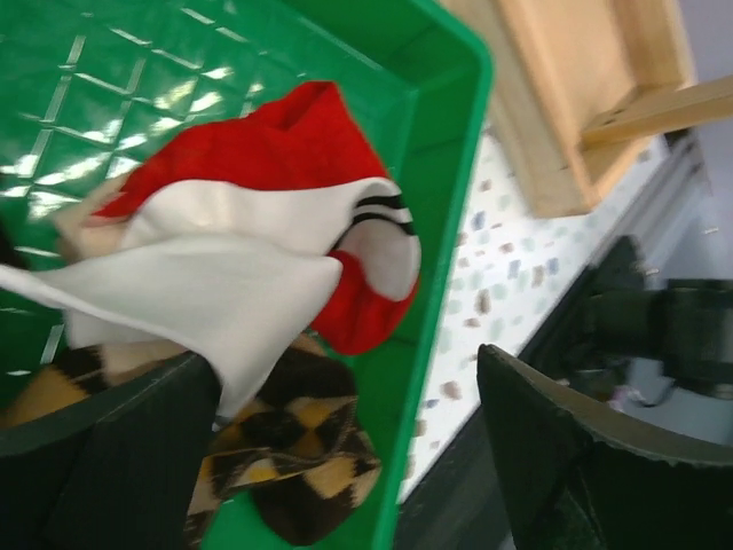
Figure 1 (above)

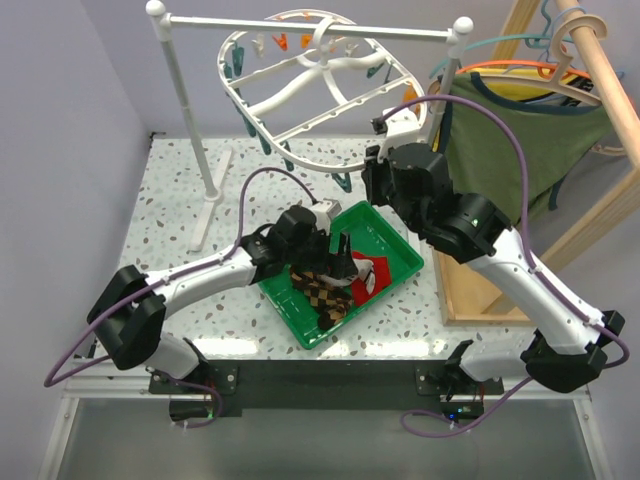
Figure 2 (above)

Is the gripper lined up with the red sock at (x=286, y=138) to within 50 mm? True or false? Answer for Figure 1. true
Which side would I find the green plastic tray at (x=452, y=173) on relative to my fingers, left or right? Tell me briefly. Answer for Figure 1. Easy: right.
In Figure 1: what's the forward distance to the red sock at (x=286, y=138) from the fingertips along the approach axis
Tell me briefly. Something like 132 mm.
